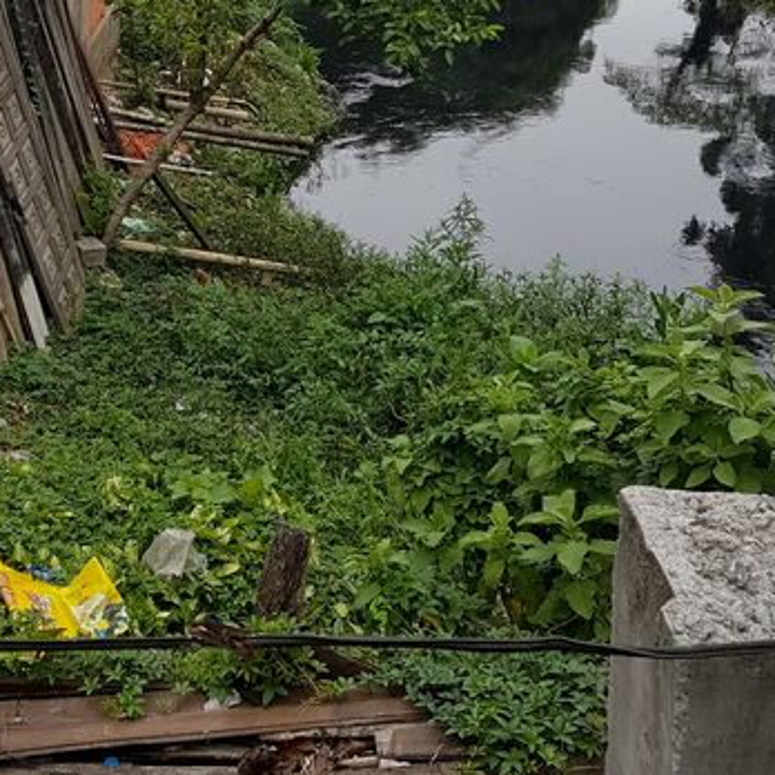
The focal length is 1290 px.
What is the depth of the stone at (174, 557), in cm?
458.2
